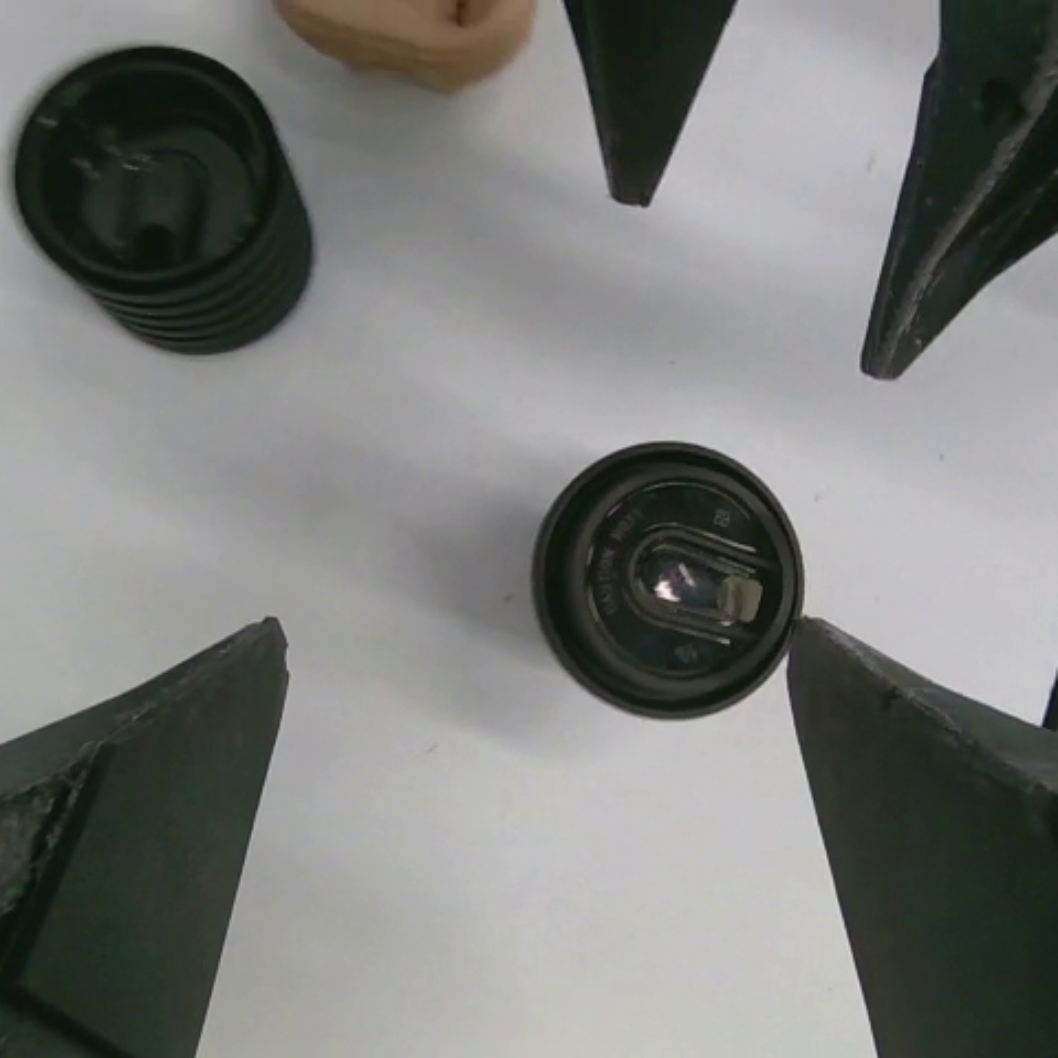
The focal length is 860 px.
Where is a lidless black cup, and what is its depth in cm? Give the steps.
Pixel: (155, 186)
Edges: (83, 287), (263, 106)
Size in pixels = sqrt((263 - 83)^2 + (287 - 106)^2) = 255 px
True size ≈ 8.6 cm
Distance from the camera = focal length * true size / size in pixels = 860 * 8.6 / 255 = 29.0 cm
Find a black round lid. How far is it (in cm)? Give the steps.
Pixel: (671, 571)
Edges: (667, 444), (667, 717)
Size in pixels = 717 - 444 = 273 px
True size ≈ 8.7 cm
Distance from the camera = focal length * true size / size in pixels = 860 * 8.7 / 273 = 27.4 cm
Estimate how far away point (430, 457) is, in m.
0.366
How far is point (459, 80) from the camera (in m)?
0.349
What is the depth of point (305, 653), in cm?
35.1
